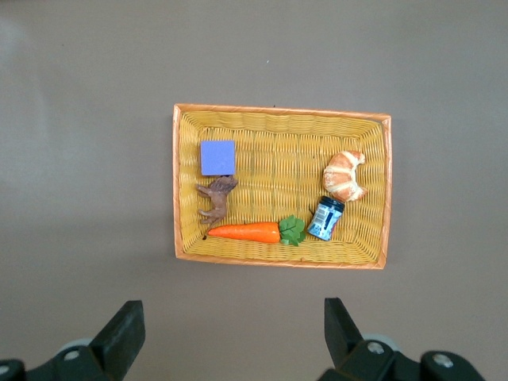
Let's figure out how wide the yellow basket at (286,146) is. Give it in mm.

My estimate is 394 mm.

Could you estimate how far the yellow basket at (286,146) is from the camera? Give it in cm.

About 60.7 cm.

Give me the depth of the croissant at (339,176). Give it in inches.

I'd estimate 22.4 in.

